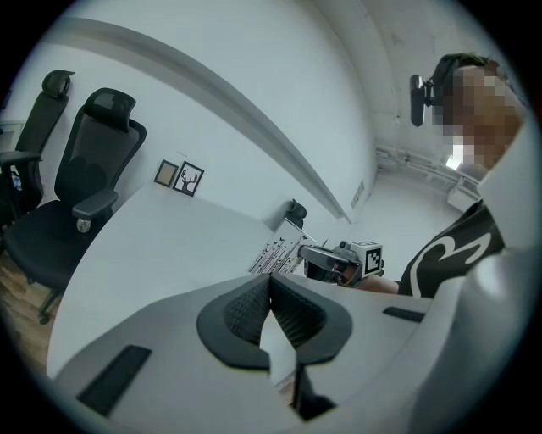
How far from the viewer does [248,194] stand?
1.079 meters

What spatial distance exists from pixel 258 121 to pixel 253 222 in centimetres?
79.6

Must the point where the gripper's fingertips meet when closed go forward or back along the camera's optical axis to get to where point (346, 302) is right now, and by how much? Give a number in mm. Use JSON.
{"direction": "back", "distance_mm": 50}

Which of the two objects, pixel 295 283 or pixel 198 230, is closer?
pixel 295 283

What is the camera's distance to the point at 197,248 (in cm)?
39.0

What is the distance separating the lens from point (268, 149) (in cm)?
99.4

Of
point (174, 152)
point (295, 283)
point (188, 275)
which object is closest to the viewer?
point (295, 283)

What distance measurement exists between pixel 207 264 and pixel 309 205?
1503 millimetres

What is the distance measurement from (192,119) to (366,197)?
133.45 inches

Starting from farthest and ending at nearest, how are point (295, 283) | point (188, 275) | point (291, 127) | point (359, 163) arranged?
point (359, 163), point (291, 127), point (188, 275), point (295, 283)

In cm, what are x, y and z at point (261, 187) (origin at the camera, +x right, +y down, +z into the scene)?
(-7.3, -23.9, 112.2)

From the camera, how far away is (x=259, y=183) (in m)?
1.093

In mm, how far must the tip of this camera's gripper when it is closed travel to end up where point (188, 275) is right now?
286

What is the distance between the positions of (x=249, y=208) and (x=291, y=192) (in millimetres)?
509

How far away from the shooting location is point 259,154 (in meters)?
0.974

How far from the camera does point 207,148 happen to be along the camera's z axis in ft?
2.445

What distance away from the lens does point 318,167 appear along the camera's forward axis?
1206 millimetres

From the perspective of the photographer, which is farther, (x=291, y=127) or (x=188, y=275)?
(x=291, y=127)

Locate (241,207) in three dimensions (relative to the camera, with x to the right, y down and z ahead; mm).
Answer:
(-239, -63, 1090)

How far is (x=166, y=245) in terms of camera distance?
309 millimetres

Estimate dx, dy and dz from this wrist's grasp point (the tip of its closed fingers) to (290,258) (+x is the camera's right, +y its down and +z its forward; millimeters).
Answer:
(35, 38, 148)

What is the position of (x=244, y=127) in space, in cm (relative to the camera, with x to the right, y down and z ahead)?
(-18.1, -62.8, 81.1)

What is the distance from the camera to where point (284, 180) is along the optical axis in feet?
4.042

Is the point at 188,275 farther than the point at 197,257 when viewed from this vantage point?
No

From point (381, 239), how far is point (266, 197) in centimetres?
271.2

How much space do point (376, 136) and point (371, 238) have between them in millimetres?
2085

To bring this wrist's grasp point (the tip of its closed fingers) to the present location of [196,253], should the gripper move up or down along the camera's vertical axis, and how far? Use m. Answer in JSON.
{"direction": "down", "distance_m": 0.072}
